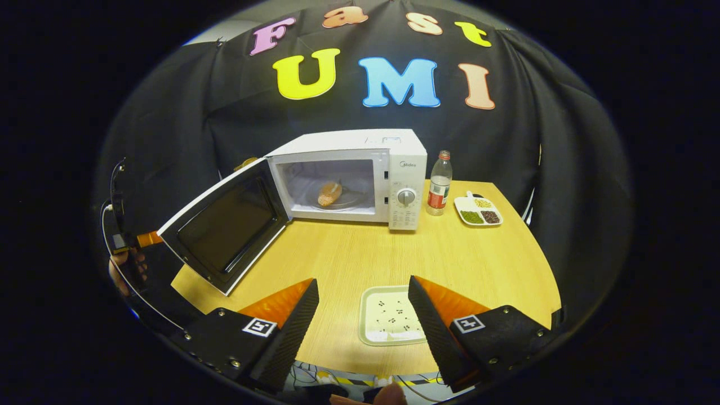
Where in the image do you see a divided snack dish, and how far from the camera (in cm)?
[478,211], 50.6 cm

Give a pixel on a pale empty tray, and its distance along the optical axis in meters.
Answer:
(390, 315), 0.281 meters

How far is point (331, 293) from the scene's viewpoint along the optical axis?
0.34 meters

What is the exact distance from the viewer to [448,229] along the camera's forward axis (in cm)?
47.9

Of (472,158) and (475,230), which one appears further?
(472,158)

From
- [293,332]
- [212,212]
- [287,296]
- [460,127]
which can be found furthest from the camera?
[460,127]

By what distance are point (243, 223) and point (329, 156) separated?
0.29 meters

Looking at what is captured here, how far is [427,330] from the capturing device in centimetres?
8.3

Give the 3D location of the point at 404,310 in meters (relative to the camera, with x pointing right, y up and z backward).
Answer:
(0.086, -0.239, -0.287)

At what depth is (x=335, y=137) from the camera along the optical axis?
0.55 metres

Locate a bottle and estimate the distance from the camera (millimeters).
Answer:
[438,182], 481 millimeters

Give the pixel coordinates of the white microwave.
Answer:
(360,163)

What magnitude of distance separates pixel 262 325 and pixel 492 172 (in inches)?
38.48

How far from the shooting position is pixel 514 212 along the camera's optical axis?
1.615ft

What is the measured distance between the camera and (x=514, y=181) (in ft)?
2.25

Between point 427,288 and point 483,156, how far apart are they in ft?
2.73

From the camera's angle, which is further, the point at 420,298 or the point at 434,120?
the point at 434,120

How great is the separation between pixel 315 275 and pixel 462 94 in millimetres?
929

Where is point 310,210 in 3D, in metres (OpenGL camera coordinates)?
(-0.149, -0.027, -0.534)

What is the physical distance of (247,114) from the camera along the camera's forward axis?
67.2 cm

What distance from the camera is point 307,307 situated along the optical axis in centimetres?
10.6
